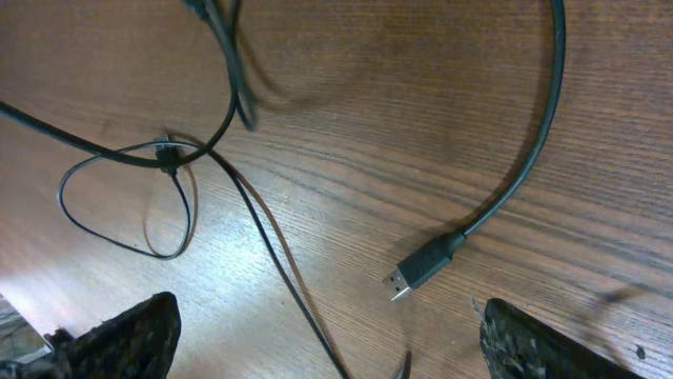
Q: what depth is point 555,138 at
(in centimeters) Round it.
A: 14 cm
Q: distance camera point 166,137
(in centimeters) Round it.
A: 28 cm
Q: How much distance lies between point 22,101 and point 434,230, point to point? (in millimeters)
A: 540 mm
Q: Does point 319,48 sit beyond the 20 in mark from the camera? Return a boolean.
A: false
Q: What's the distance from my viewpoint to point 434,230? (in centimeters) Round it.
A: 17 cm
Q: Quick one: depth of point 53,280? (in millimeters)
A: 488 mm
